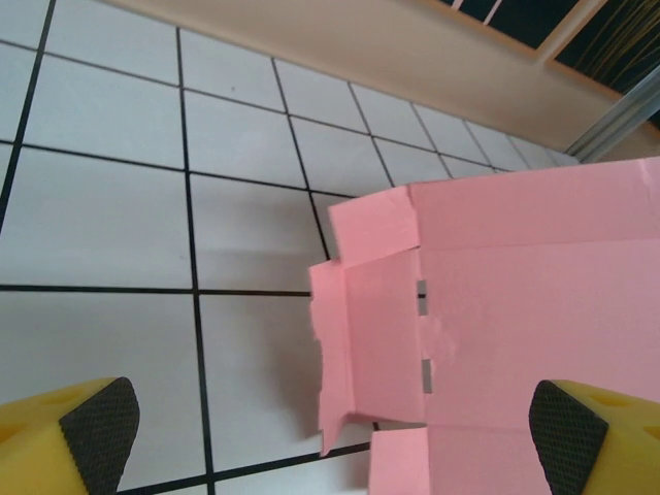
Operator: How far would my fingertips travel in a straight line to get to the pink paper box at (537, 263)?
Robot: 0.155 m.
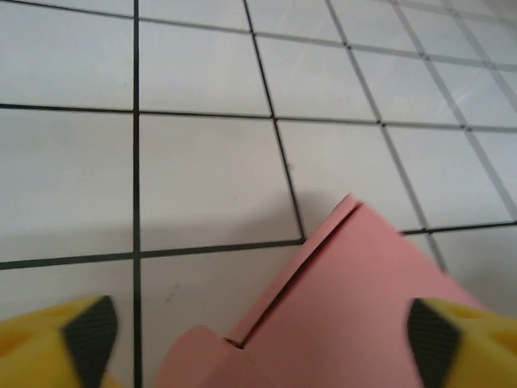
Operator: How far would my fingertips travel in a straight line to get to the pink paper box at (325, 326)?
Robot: 0.072 m.
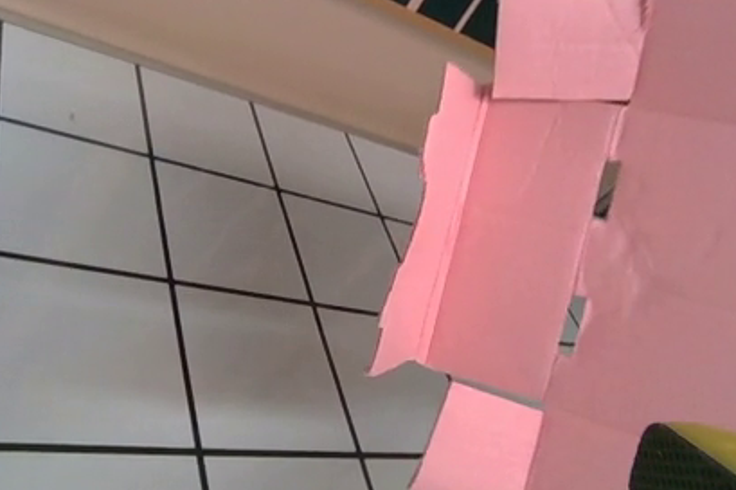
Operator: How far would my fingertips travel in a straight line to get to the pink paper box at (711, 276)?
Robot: 0.166 m.
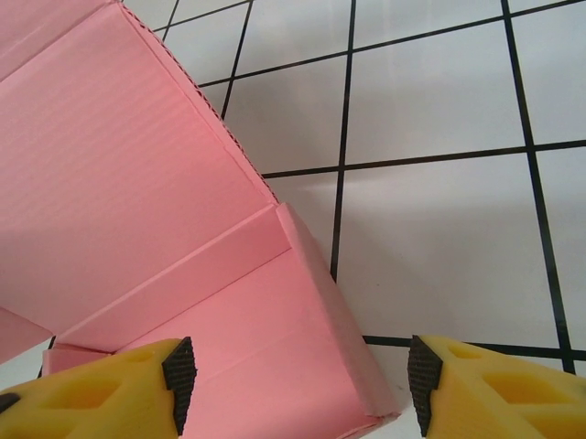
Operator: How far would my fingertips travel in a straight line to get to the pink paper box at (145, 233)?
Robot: 0.110 m.
